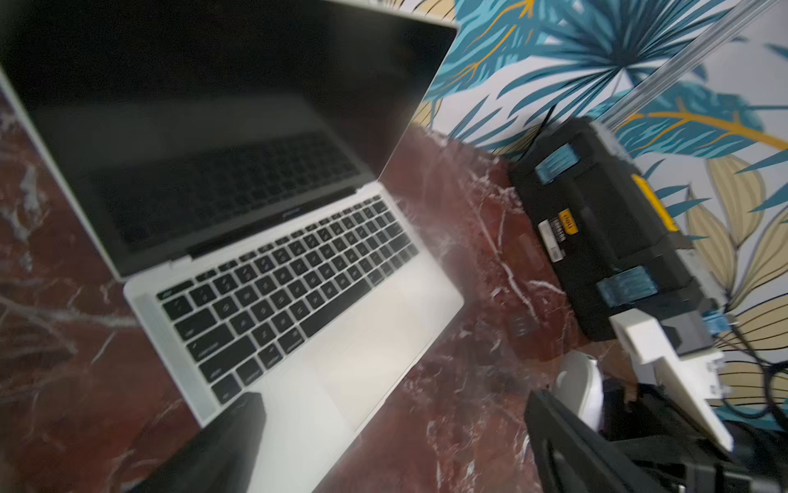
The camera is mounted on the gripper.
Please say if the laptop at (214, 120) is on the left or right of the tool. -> left
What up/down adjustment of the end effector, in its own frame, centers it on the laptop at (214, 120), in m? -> up 0.075 metres
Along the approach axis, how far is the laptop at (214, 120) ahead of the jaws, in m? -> ~0.123 metres
